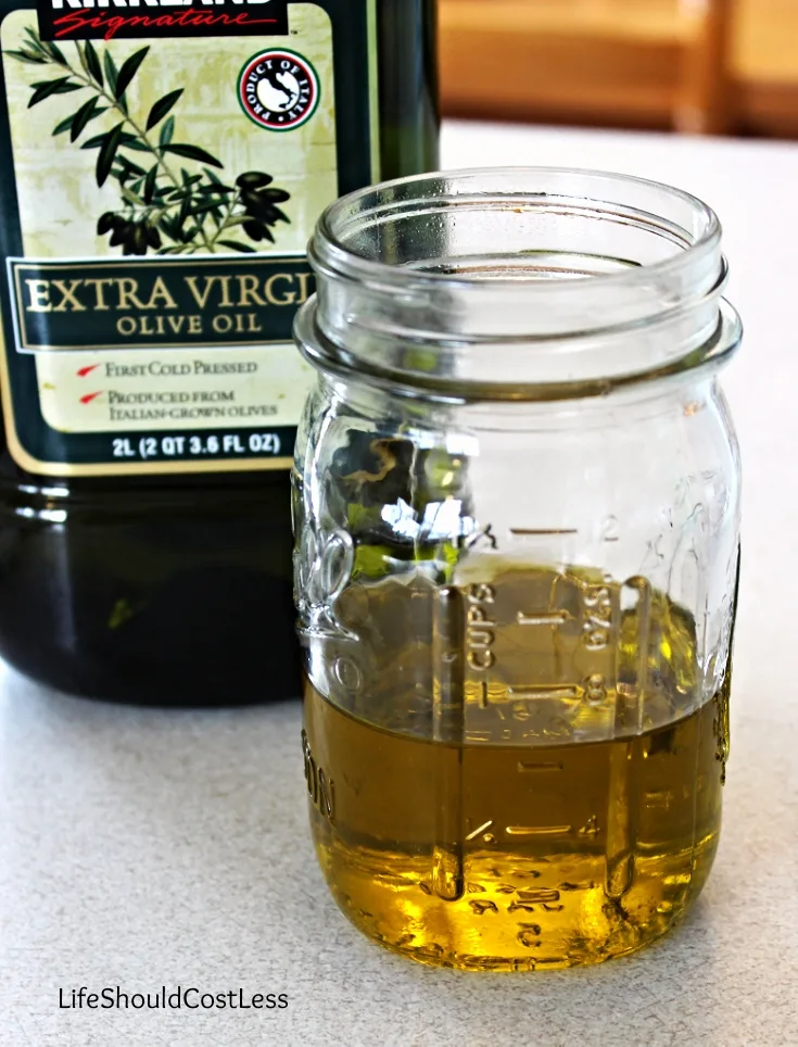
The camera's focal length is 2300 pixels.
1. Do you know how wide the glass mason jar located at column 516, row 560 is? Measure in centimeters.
For the glass mason jar located at column 516, row 560, the width is 7.5 centimeters.
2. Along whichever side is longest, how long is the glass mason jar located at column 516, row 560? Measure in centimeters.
The estimated length of the glass mason jar located at column 516, row 560 is 13.7 centimeters.
